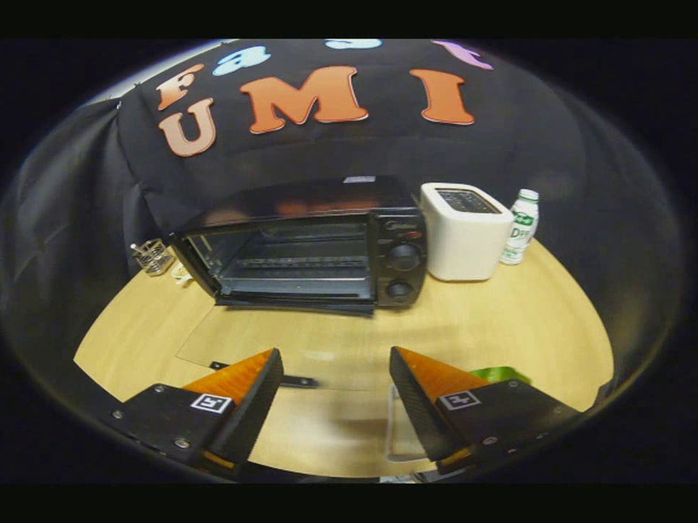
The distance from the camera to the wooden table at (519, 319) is 30.1 cm.
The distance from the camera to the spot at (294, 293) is 36.4 cm.
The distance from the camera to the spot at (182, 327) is 36.6 cm.
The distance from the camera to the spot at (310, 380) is 27.1 cm.
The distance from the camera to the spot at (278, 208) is 29.4 cm.
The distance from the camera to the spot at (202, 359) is 30.7 cm.
